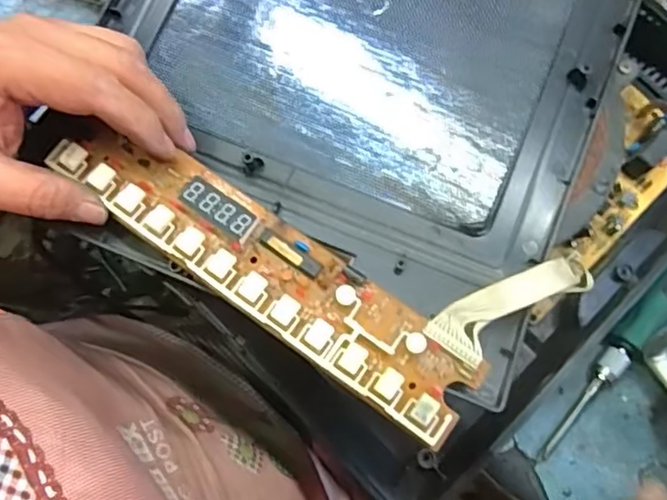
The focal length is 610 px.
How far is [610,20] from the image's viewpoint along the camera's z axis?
361mm

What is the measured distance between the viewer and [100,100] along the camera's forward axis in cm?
28.1

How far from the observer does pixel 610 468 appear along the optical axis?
0.353 meters

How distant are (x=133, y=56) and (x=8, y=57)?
58 mm

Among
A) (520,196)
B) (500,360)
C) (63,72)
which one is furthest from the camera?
(520,196)

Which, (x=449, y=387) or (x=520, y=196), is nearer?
(x=449, y=387)

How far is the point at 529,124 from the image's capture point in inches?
13.95

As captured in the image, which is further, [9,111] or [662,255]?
[662,255]

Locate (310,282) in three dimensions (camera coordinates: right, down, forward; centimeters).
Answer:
(-1.2, 1.6, 30.4)

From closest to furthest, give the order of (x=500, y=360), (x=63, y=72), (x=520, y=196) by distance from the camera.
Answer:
(x=63, y=72), (x=500, y=360), (x=520, y=196)

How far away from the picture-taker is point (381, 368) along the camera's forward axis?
29.2cm

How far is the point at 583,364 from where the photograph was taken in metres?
0.371

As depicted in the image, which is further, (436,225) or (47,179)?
(436,225)

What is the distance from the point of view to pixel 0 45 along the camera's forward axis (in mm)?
270

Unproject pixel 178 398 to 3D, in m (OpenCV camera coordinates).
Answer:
(-0.097, 0.092, 0.377)

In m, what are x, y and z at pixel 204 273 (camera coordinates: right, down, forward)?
(-0.065, 0.012, 0.304)

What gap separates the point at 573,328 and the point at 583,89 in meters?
0.140

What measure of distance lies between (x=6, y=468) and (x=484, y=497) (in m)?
1.008

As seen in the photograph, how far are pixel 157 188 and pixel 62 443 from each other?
135 mm

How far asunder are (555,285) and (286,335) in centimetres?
14.2

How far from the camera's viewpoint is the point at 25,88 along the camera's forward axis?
0.275m

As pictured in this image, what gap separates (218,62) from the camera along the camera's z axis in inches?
14.81

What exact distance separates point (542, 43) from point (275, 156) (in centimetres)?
17.4
